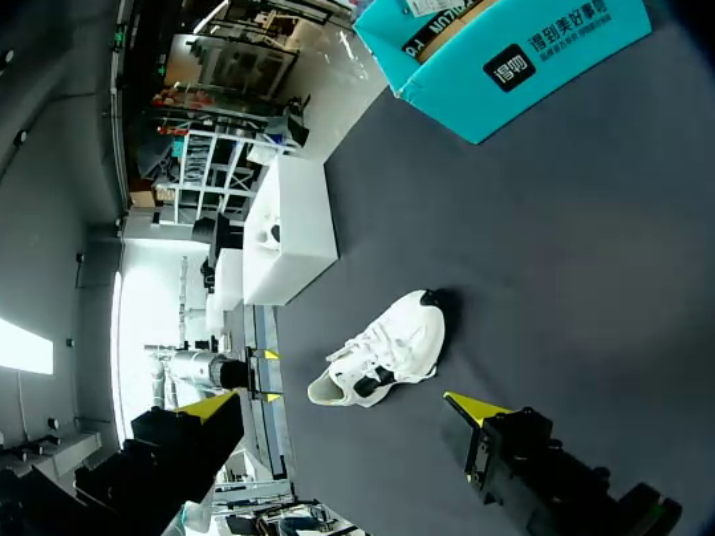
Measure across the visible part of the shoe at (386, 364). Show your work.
True size ≈ 9.3 cm
Edges: (360, 333), (401, 382)
Apparent size = √((401 - 360)² + (382 - 333)²) = 64 px
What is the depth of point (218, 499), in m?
1.518
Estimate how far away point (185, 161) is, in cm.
291.4
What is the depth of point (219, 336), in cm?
290.0
